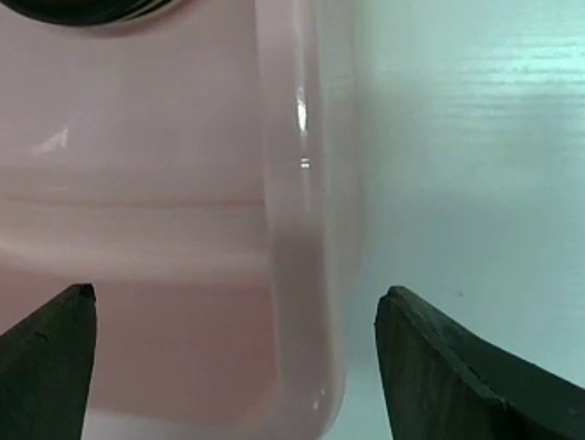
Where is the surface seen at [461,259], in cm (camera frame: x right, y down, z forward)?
(7.3, 1.7, 30.4)

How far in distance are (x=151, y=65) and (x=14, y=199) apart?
0.379ft

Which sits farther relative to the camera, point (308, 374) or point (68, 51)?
point (68, 51)

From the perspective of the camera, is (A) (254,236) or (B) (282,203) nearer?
(B) (282,203)

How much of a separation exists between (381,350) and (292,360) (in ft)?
0.14

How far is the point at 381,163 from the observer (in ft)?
1.02

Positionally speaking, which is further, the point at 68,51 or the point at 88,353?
the point at 68,51

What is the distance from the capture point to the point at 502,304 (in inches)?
11.86

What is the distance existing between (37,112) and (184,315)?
0.15m

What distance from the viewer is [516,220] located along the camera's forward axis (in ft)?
0.97

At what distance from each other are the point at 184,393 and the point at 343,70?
0.520 feet

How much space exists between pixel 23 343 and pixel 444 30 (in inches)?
9.36

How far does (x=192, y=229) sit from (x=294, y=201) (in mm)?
175

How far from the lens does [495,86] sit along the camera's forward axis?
11.43 inches

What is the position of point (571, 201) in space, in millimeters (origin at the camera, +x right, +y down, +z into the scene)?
(113, -8, 287)

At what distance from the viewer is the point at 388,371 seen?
0.14 m

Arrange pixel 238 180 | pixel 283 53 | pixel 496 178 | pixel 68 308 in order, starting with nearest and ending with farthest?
pixel 68 308 → pixel 283 53 → pixel 496 178 → pixel 238 180

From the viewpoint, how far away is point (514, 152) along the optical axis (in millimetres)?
291

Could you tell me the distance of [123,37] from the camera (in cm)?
34.3

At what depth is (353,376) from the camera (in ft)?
1.08

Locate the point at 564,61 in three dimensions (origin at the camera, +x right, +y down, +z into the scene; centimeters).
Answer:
(10.9, -6.4, 28.0)

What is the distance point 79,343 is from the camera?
0.429 ft

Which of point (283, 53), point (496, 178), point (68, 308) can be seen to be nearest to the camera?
point (68, 308)
